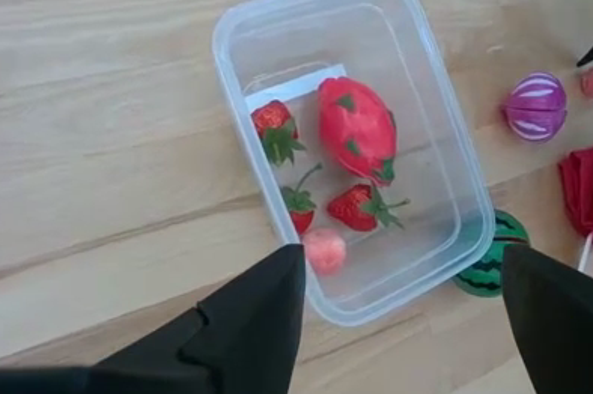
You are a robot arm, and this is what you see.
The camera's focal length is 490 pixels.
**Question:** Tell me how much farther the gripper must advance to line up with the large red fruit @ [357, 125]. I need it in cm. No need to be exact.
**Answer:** About 20 cm

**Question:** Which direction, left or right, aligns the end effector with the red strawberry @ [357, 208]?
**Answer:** Left

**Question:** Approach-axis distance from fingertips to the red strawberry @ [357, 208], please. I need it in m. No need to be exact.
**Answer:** About 0.19 m

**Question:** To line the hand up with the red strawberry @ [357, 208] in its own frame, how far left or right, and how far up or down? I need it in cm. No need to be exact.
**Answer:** 1 cm left / 7 cm down

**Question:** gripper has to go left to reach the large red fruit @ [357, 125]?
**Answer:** Yes

